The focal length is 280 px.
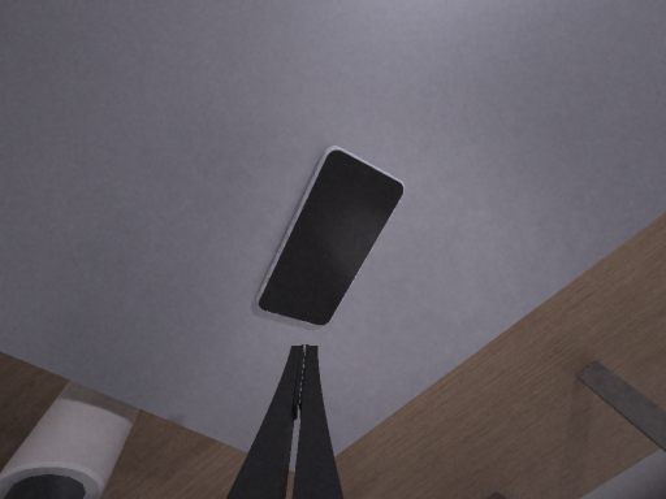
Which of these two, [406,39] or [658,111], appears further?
[658,111]

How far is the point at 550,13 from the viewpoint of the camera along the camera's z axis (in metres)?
0.205

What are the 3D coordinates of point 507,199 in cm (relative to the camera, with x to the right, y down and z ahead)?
(16.5, -4.7, 26.5)

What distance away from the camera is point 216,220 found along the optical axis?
21.7 centimetres

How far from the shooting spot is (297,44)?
0.181 m

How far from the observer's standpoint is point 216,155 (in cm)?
19.8

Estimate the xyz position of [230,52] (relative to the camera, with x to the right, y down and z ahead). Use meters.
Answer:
(-0.064, -0.124, 0.176)

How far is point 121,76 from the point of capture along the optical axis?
17.0cm

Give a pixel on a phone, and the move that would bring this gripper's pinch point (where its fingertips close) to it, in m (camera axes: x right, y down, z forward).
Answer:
(329, 238), offset (0.011, -0.058, 0.101)

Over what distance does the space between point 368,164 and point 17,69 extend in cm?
21.8

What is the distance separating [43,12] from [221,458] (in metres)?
1.897

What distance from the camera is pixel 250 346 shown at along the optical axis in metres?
0.274

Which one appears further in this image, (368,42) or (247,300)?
(247,300)

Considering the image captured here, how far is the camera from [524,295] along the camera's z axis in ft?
1.066

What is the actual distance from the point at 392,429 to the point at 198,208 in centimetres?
194.8

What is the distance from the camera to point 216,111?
0.187 m

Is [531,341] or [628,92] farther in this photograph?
[531,341]

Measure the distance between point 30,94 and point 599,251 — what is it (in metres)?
0.514
